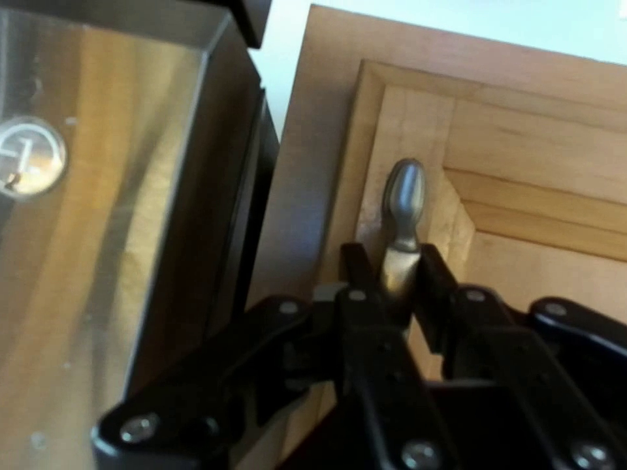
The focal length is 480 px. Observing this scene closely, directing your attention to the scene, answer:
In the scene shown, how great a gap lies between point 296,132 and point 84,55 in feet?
0.36

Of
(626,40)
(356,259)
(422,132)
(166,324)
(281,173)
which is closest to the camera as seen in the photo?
(166,324)

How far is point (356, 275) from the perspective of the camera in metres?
0.14

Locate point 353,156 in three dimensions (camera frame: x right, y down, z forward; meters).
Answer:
(0.015, -0.030, 0.184)

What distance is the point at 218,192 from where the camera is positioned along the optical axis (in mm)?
133

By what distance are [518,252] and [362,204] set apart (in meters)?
0.07

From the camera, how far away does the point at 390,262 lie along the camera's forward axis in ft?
0.51

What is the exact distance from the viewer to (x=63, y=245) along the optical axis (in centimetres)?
10.2

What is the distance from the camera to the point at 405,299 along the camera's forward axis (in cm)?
15.6

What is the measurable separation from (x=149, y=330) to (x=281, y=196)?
108mm

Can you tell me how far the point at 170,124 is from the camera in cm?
10.6

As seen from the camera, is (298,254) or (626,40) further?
(626,40)

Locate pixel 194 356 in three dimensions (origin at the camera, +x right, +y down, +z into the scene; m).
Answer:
(-0.025, 0.026, 0.101)

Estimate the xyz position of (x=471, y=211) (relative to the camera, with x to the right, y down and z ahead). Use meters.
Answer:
(0.061, -0.009, 0.185)

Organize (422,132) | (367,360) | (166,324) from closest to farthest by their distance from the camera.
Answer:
1. (367,360)
2. (166,324)
3. (422,132)

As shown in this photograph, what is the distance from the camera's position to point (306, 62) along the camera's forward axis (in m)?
0.21

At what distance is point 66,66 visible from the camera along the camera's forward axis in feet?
0.35

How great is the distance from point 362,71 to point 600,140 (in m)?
0.09

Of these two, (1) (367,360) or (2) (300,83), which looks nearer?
(1) (367,360)

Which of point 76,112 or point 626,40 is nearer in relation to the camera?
point 76,112

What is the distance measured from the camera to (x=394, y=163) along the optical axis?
0.592 feet

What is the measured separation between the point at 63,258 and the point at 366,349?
0.221ft

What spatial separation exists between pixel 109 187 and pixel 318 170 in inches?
4.42
